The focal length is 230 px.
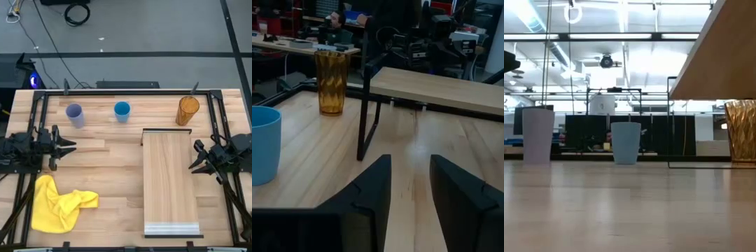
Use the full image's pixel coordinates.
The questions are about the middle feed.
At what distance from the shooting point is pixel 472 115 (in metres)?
0.751

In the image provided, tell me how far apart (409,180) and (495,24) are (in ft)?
14.146

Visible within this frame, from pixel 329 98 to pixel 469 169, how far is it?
0.382 m

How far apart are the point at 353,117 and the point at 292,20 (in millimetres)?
3664

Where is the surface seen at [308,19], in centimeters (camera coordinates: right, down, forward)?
(-114.4, -176.4, 382.6)

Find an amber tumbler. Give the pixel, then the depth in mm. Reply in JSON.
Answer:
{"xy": [330, 81], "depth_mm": 578}

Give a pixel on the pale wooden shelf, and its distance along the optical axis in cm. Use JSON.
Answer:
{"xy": [469, 94], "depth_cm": 40.8}

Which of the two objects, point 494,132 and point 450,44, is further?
point 494,132

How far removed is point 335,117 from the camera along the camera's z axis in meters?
0.609

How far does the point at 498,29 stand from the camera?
3.750m

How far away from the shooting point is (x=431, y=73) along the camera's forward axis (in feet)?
1.828

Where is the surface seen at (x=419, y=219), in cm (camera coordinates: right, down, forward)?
(5.9, 13.4, 31.9)

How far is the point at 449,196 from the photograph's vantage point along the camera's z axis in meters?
0.078

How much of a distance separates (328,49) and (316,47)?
10.0 centimetres

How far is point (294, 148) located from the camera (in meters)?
0.455

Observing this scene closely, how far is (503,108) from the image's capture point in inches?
14.00

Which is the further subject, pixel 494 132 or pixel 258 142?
pixel 494 132

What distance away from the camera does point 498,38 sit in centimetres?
378.9

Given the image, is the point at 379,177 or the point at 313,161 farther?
the point at 313,161
